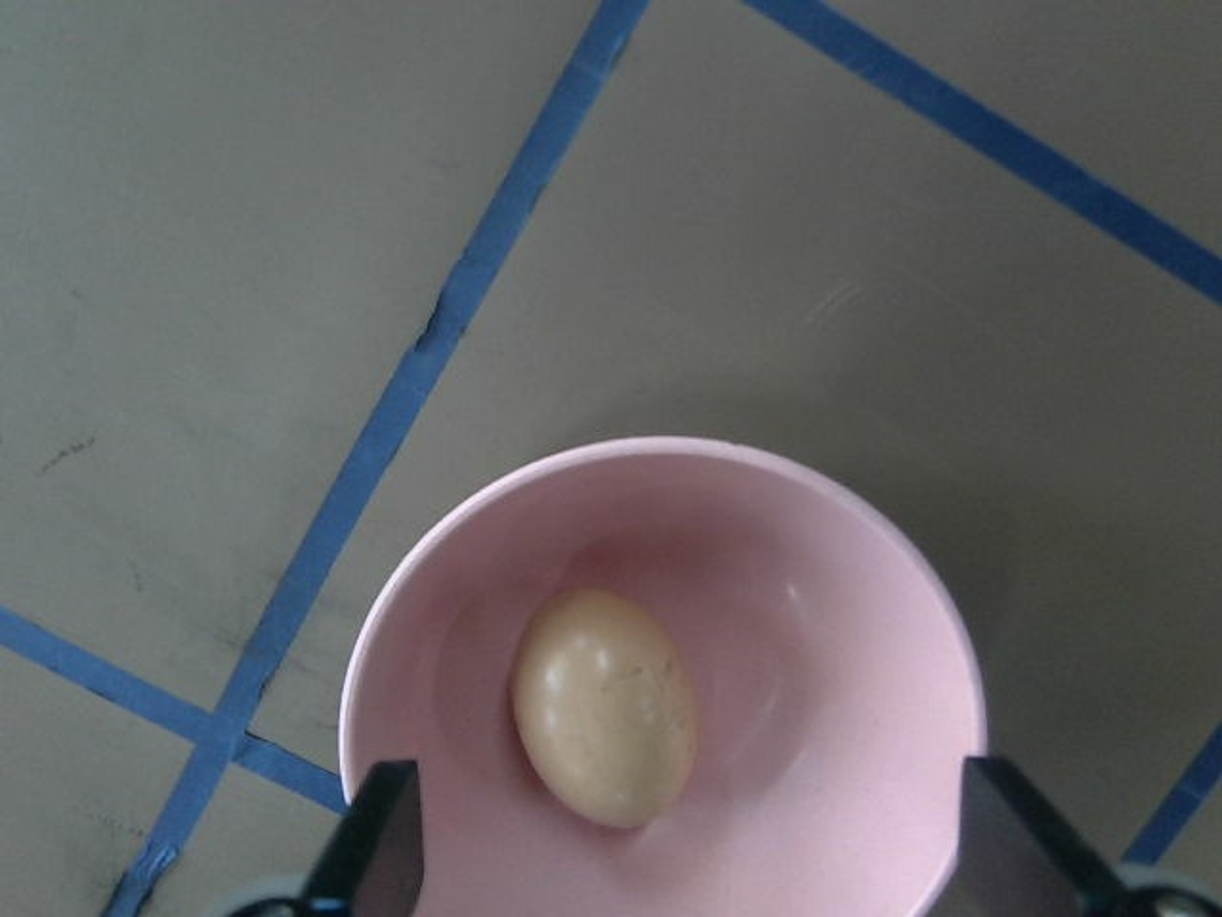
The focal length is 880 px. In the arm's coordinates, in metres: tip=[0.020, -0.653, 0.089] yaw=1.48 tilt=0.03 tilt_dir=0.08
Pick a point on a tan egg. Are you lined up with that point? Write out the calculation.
Tan egg: pixel (604, 705)
Where the gripper would land: (666, 671)
Offset right in the image: about -0.015 m
Offset up in the image: about -0.009 m
Image right, in the arm's axes = (cos(yaw), sin(yaw)) = (cos(1.48), sin(1.48)) = (0.091, 0.996)
Image up, in the arm's axes = (-sin(yaw), cos(yaw)) = (-0.996, 0.091)
Move = offset right * image right + offset up * image up = -0.015 * (0.091, 0.996) + (-0.009) * (-0.996, 0.091) = (0.008, -0.016) m
Goal = tip + move = (0.020, -0.653) + (0.008, -0.016) = (0.028, -0.669) m
Distance to move = sqrt(0.008^2 + (-0.016)^2) = 0.018 m
Lined up (within 0.02 m)? 0.018 < 0.02, so yes
